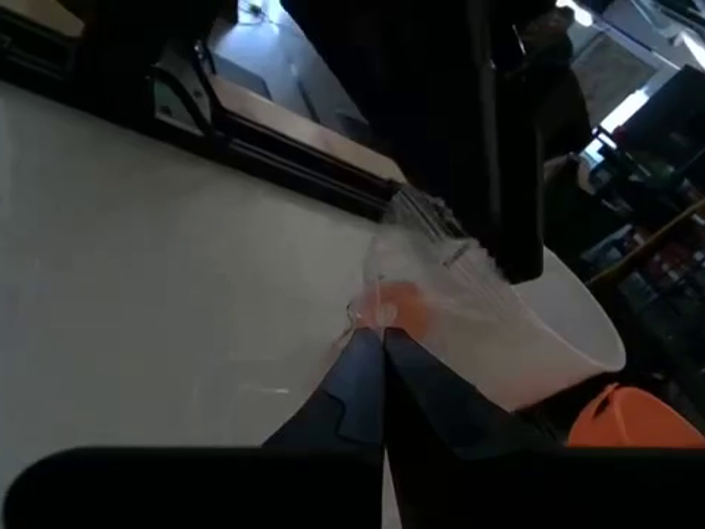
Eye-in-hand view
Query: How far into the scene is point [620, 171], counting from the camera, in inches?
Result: 114.0 inches
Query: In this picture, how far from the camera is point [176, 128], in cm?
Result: 37.9 centimeters
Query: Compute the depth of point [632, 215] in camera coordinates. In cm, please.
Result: 274.1 centimeters
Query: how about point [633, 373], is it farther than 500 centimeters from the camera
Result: no
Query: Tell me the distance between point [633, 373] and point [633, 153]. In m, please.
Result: 1.418 meters
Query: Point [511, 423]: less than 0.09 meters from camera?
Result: yes
